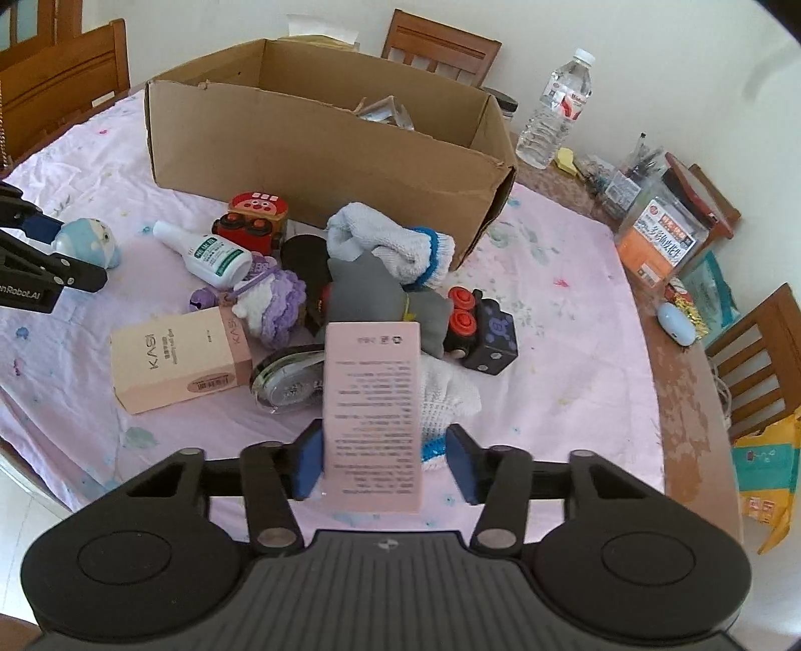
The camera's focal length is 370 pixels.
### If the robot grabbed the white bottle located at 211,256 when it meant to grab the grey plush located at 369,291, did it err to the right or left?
Left

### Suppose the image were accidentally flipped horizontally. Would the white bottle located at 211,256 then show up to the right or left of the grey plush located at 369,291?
Right

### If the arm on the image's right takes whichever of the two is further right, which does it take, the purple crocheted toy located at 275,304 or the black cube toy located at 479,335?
The black cube toy

